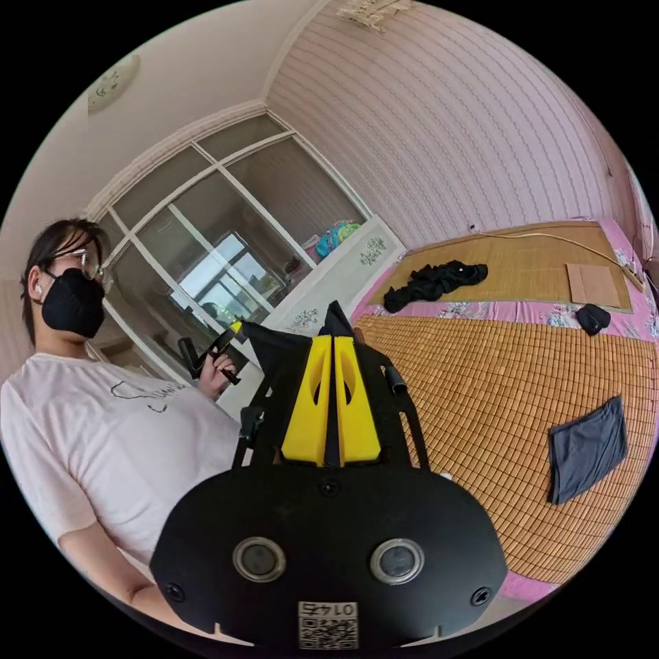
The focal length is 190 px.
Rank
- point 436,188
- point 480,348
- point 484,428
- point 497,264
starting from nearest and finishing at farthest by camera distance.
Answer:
point 484,428 → point 480,348 → point 497,264 → point 436,188

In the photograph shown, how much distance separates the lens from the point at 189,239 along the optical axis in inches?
48.84

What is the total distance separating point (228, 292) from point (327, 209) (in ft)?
4.684

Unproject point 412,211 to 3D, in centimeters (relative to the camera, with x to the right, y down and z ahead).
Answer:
(83.3, -125.8, 162.3)

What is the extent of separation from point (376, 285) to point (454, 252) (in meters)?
0.809

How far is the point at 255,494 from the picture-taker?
0.041m

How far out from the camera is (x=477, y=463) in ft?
1.456

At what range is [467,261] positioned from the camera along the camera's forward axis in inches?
45.43

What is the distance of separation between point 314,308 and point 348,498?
1.662m

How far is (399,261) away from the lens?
193.1cm

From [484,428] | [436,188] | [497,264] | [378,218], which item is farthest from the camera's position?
[378,218]

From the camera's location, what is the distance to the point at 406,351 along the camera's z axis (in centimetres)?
105.9

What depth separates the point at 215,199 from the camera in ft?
4.219

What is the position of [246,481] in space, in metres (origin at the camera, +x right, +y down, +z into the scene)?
(-0.025, 0.043, 0.043)

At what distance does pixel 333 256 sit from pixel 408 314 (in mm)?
902

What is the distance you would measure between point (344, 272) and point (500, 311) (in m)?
1.349

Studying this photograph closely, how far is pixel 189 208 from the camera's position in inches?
46.84

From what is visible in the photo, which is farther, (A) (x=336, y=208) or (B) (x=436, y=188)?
(A) (x=336, y=208)

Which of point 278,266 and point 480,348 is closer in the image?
point 480,348

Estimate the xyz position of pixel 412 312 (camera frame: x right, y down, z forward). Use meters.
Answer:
(0.564, -0.156, 1.253)

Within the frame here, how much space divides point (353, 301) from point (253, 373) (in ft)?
3.803

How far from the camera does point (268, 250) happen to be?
5.221 feet
